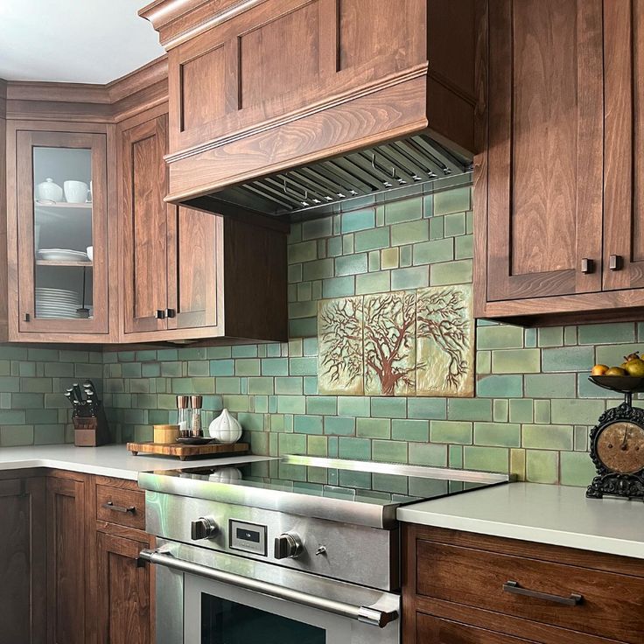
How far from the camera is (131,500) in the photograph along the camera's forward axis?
2.44 meters

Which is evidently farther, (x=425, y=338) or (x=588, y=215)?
(x=425, y=338)

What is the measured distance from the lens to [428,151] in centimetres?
199

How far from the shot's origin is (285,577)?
1.85 meters

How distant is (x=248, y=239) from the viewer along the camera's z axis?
8.91 feet

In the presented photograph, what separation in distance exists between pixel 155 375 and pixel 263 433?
813mm

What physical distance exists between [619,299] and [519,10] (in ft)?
2.58

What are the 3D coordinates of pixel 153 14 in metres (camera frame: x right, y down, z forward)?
(-0.58, -1.05, 2.46)

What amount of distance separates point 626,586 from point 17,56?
9.65 ft

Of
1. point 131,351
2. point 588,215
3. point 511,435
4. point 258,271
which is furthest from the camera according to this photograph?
point 131,351

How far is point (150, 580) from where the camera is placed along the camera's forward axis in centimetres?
236

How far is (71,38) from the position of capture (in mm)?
2816

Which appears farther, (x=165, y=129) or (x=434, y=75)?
(x=165, y=129)

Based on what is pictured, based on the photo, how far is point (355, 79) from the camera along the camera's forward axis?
1.91 m

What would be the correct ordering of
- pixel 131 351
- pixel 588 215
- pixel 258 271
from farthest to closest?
pixel 131 351, pixel 258 271, pixel 588 215

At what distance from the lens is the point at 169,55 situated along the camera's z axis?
2494 millimetres

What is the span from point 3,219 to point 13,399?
34.9 inches

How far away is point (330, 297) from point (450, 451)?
732 mm

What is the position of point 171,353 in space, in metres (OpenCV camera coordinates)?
(-0.69, 0.14, 3.34)

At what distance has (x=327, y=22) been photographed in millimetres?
1997

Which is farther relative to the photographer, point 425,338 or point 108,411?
point 108,411

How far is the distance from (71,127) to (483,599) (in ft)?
8.86

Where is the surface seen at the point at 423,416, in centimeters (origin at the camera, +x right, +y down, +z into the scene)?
(33, 31, 233)
